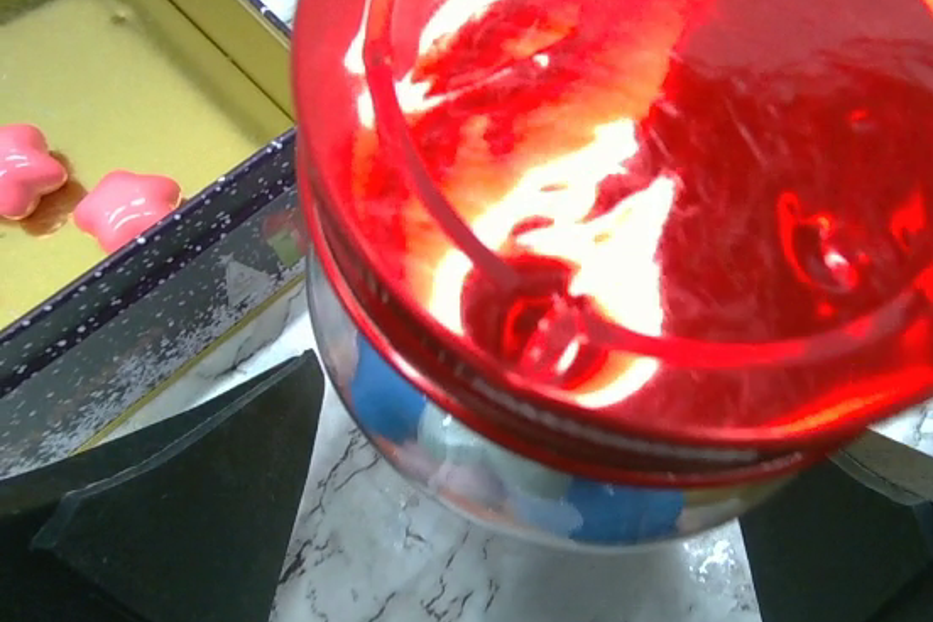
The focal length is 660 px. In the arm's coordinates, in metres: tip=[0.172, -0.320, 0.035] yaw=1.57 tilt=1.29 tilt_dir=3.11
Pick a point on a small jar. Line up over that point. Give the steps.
Small jar: at (678, 163)
Spot straight below the gripper: (516, 374)
Error right in the picture ≈ 0.002 m
Error up in the picture ≈ -0.016 m, ignoring height (the point only appears above the landing spot because of the viewpoint)
Picture right, in the arm's axes = (cos(yaw), sin(yaw)) = (cos(1.57), sin(1.57)) = (0.001, 1.000)
Picture up, in the arm's axes = (-sin(yaw), cos(yaw)) = (-1.000, 0.001)
Move = error right * picture right + error up * picture up = 0.002 * (0.001, 1.000) + (-0.016) * (-1.000, 0.001) = (0.016, 0.002) m
Target = tip + move = (0.172, -0.320) + (0.016, 0.002) = (0.188, -0.318) m
Length of the move = sqrt(0.016^2 + 0.002^2) = 0.016 m
Lined up to begin with (within 0.02 m)? 0.016 < 0.02, so yes
